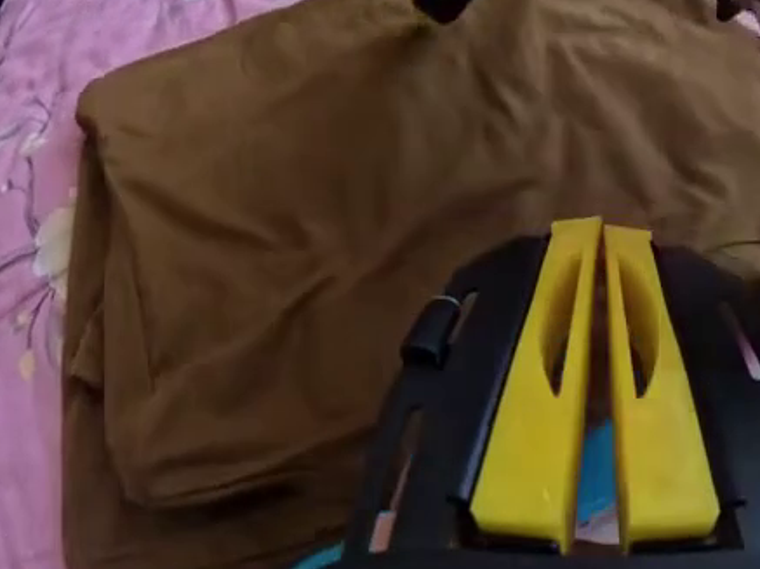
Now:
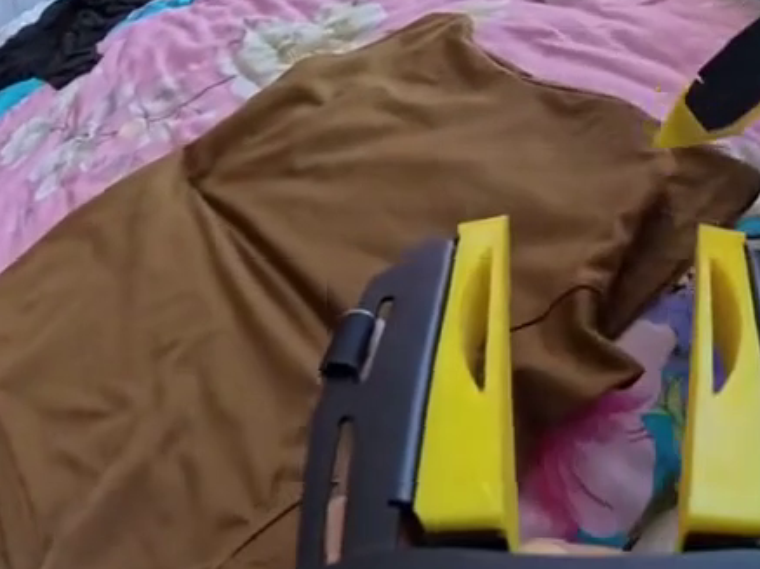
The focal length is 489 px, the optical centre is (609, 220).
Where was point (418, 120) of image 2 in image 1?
[646, 32]
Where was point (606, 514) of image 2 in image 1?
hidden
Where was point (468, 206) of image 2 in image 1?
[688, 126]
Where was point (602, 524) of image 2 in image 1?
hidden
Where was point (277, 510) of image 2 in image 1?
hidden
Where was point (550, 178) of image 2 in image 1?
out of view
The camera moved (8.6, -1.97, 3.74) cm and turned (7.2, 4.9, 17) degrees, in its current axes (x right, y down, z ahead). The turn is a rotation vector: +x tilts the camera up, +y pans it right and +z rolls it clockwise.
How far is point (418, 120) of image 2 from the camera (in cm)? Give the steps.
Same point in image 1: (646, 32)
Lens distortion: too large to triangulate
Depth: about 29.6 cm
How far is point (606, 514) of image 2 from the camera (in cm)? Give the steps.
Same point in image 1: hidden, so can't triangulate
Depth: about 19.0 cm
